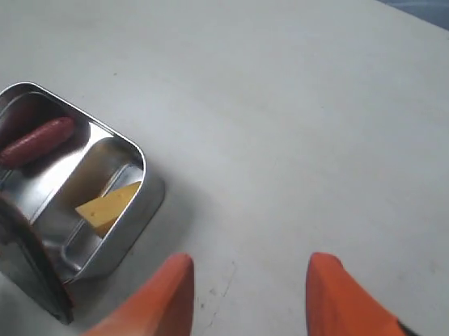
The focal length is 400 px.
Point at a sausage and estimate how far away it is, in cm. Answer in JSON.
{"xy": [36, 141], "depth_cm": 44.5}
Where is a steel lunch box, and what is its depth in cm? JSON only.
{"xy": [146, 195], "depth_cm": 38.7}
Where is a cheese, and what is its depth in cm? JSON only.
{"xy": [109, 209], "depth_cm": 38.0}
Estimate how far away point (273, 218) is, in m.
0.388
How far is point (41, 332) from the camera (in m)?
0.400
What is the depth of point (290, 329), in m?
0.343
